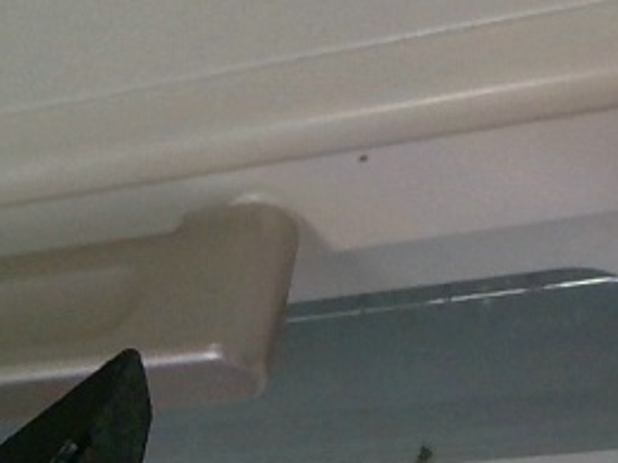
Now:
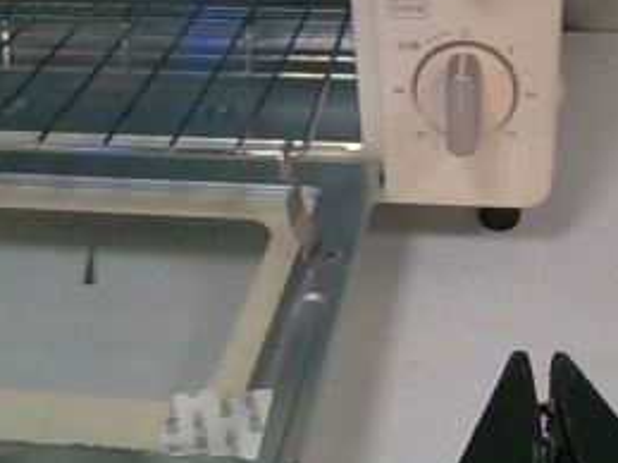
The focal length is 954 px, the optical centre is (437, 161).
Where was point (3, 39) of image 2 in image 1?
hidden
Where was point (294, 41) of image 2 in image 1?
hidden
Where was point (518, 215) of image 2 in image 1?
out of view
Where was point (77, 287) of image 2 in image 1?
out of view
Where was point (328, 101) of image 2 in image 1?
out of view
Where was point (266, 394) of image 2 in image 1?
out of view
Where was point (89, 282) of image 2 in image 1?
out of view
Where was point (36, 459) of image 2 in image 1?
out of view
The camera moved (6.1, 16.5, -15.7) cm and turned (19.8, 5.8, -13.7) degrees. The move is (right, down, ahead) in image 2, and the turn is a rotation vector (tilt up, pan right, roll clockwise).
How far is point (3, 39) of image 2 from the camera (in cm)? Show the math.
Match in image 1: hidden, so can't triangulate
Depth by eye ≈ 46.1 cm
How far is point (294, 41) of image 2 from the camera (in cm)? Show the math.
Match in image 1: hidden, so can't triangulate
Depth by eye ≈ 43.8 cm
